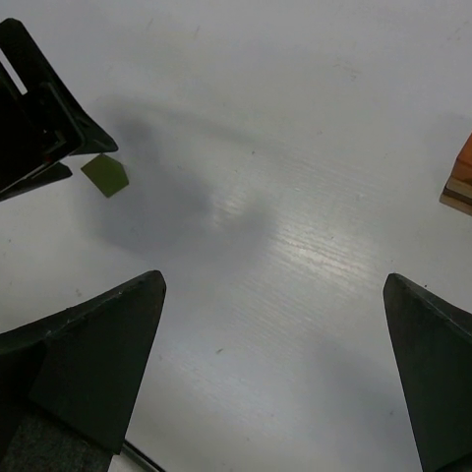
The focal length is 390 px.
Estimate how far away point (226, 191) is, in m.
0.358
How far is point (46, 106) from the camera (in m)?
0.273
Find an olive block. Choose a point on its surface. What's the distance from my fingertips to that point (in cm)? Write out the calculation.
Where the fingertips would meet: at (271, 282), depth ~ 14.9 cm
Olive block: at (106, 174), depth ~ 38.4 cm
Forward = object depth - fingertip depth = 38.4 - 14.9 = 23.5 cm
Right of the fingertips ~ -17.5 cm
Down from the fingertips ~ -7.8 cm
Total distance = sqrt(forward**2 + right**2 + down**2) = sqrt(23.5**2 + (-17.5)**2 + (-7.8)**2) = 30.3 cm
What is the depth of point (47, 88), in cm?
27.0
